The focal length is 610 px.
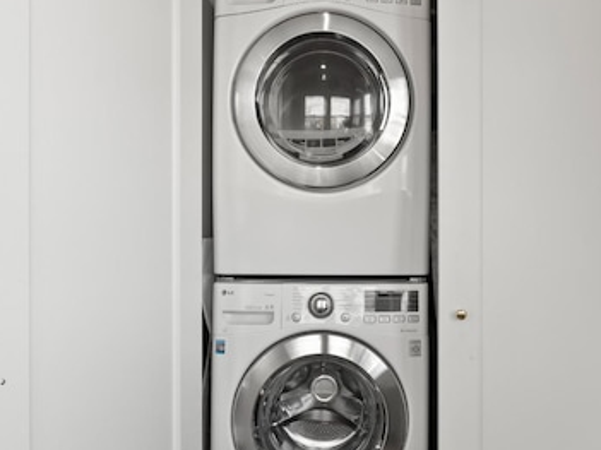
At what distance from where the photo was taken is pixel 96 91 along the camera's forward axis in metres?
1.15

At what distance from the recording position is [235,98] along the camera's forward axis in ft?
5.92

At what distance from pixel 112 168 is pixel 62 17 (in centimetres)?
28

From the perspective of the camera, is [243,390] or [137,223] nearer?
[137,223]

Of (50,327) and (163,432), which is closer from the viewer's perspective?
(50,327)

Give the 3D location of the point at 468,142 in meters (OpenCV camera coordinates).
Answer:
(0.47, -0.23, 1.65)

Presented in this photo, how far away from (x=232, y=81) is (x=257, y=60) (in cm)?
10

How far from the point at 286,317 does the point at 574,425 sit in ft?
2.83

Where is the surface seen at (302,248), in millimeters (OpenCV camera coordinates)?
(8, 71, 1792)

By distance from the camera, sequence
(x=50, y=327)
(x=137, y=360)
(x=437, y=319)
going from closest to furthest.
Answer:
(x=50, y=327), (x=137, y=360), (x=437, y=319)

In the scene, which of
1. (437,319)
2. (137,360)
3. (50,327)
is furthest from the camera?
(437,319)

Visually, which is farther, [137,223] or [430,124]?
[430,124]

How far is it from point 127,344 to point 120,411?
0.42 ft

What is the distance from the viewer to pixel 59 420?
1030 millimetres

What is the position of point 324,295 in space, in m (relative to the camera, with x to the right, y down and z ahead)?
(0.07, 0.21, 1.77)

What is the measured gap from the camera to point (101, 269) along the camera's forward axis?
1.15m

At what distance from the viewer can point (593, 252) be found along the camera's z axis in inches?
64.0

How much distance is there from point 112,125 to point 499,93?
1.03 m

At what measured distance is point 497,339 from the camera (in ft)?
5.39

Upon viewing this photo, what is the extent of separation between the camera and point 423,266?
1.78 m

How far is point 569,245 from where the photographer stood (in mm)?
1630

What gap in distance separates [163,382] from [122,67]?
68 centimetres

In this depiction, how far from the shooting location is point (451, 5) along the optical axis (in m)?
1.67
